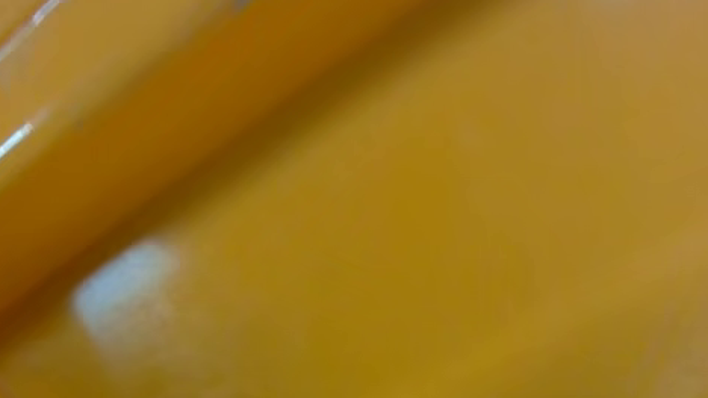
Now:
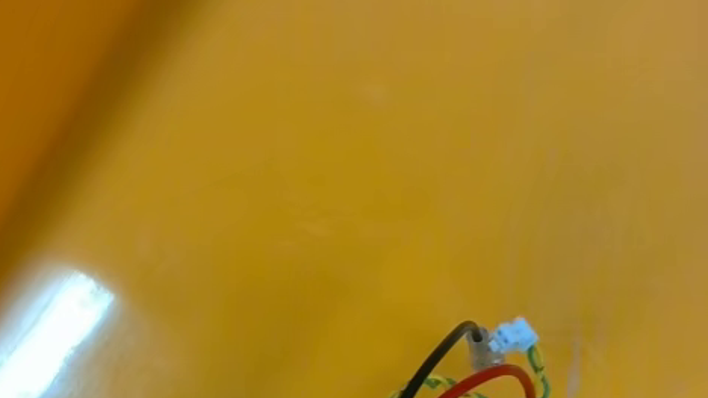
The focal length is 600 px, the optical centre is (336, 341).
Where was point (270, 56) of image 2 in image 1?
[510, 70]
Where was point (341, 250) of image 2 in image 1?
[502, 263]
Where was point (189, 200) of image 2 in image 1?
[386, 172]
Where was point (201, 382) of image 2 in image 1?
[327, 338]
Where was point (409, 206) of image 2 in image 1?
[579, 245]
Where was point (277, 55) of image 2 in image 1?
[517, 71]
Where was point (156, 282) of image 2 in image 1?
[325, 234]
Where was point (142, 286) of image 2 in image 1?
[311, 234]
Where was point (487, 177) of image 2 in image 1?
[660, 244]
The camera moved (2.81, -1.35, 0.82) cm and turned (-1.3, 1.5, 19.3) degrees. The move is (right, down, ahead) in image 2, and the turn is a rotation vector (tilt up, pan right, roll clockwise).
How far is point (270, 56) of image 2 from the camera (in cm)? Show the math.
Same point in image 1: (510, 70)
Lens distortion: small
With the camera's turn undone = (510, 70) rotated by (1.3, -1.5, -19.3) degrees = (393, 15)
Parallax in x = 393 − 270 = 123 px
Pixels from centre = 393 − 336 = 57 px
Depth = (focal length × move right − pixels from centre × move ahead) / parallax = (600 × 2.81 − 57 × 0.82) / 123 = (1686 − 46.74) / 123 = 1639.26 / 123 = 13.3 cm
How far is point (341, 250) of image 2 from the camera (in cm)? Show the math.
Same point in image 1: (502, 263)
Lens distortion: small
With the camera's turn undone = (502, 263) rotated by (1.3, -1.5, -19.3) degrees = (449, 202)
Parallax in x = 449 − 341 = 108 px
Pixels from centre = 449 − 336 = 113 px
Depth = (focal length × move right − pixels from centre × move ahead) / parallax = (600 × 2.81 − 113 × 0.82) / 108 = (1686 − 92.66) / 108 = 1593.34 / 108 = 14.8 cm
